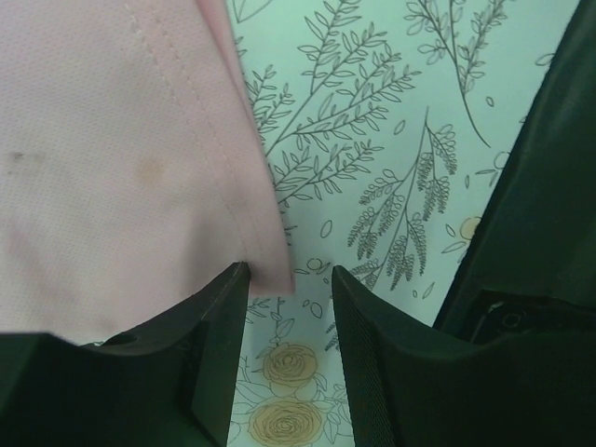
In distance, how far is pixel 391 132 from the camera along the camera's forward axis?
13.3 centimetres

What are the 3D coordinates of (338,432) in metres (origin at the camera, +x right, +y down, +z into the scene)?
(0.026, 0.112, 0.197)

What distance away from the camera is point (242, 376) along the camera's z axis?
0.578ft

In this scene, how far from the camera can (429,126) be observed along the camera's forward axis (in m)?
0.133

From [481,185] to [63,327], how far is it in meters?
0.185

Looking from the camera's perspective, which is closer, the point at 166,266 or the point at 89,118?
the point at 89,118

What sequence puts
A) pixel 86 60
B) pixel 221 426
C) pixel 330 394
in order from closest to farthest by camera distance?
1. pixel 221 426
2. pixel 86 60
3. pixel 330 394

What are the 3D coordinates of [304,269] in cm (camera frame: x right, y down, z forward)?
(0.6, 1.8, 15.4)

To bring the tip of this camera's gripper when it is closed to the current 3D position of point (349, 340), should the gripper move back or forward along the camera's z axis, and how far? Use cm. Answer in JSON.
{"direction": "back", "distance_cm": 4.8}

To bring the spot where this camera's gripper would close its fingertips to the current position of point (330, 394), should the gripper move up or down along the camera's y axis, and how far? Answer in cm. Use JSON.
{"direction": "down", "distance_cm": 6.7}

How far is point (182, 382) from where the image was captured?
62 mm

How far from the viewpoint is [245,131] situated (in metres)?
0.129

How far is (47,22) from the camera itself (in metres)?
0.112

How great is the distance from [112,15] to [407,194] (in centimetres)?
11.9

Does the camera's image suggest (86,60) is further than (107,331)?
No

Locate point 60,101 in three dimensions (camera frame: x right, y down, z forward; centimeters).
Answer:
(-7.8, -4.2, 12.1)

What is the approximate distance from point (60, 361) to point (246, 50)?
11.0 centimetres

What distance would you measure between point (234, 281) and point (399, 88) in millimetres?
87

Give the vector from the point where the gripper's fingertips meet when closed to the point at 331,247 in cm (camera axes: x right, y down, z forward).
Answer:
(1.8, -1.0, 0.1)

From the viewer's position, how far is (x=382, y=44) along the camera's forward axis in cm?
12.1

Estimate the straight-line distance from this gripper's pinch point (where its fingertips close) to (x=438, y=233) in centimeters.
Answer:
6.4

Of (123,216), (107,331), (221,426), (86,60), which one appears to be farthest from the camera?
(107,331)

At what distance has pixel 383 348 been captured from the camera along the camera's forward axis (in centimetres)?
6.8

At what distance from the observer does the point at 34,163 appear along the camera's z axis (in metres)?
0.129

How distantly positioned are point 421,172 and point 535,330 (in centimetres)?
10.2

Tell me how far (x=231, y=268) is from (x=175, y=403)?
0.077 metres

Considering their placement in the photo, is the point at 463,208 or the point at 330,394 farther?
the point at 330,394
